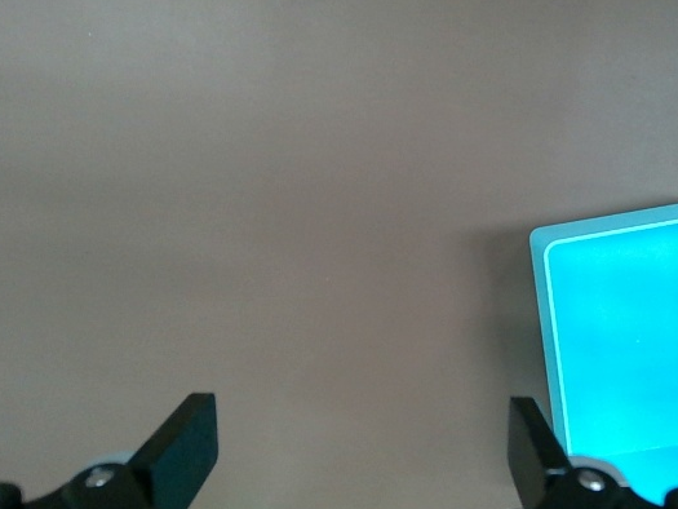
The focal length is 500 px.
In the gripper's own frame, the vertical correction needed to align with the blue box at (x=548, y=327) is 0.08 m down.
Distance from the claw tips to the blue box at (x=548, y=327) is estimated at 0.38 m.
